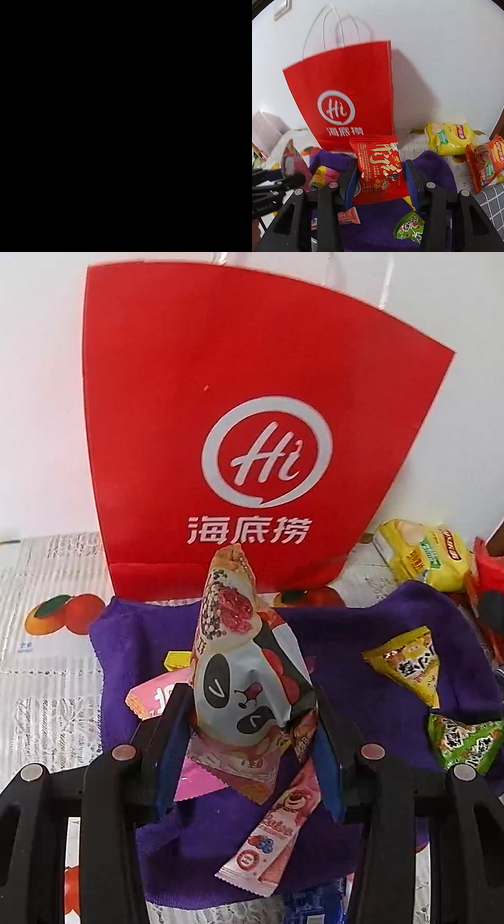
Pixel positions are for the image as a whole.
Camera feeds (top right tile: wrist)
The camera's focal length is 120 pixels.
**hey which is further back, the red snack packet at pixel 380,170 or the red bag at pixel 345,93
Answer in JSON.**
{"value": "red bag"}

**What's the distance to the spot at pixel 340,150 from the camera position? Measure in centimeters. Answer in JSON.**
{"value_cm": 33.1}

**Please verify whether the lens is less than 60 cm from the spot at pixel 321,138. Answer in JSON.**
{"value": true}

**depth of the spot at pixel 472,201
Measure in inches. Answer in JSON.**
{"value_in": 1.9}

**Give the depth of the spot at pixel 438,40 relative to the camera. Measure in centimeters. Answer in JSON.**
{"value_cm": 21.0}

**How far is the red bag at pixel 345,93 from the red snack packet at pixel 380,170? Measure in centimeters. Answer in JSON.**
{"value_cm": 15.7}

